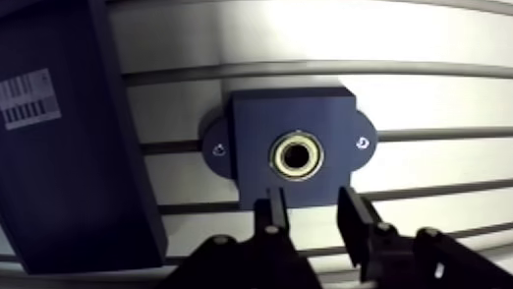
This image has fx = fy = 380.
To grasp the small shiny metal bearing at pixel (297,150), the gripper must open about 0.033 m.
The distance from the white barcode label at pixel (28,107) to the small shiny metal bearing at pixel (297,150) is 0.186 m.
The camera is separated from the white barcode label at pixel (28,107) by 0.230 m.
